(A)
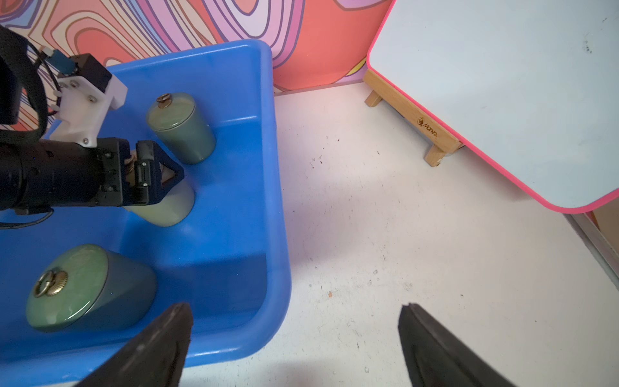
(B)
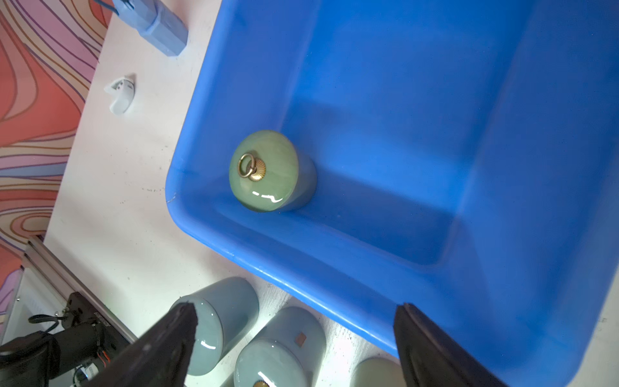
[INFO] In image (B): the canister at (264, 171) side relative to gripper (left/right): left
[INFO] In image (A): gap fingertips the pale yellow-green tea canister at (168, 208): 29.7 cm
